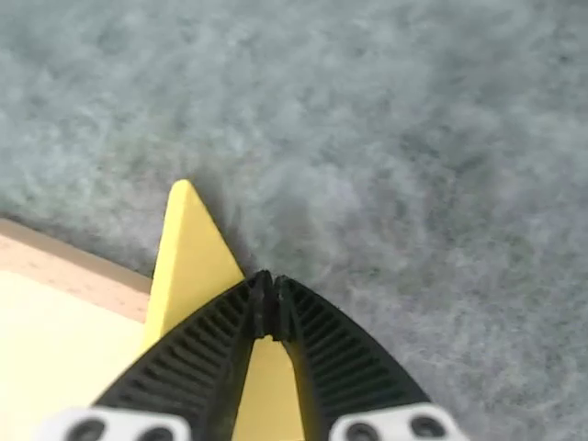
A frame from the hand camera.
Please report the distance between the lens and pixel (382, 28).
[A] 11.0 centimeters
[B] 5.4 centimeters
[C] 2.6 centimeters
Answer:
A
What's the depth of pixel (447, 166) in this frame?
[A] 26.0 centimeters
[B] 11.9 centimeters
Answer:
B
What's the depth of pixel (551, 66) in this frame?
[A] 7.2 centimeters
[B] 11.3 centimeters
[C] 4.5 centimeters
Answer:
B
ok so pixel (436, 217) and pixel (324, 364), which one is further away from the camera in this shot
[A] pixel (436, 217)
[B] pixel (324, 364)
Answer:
A
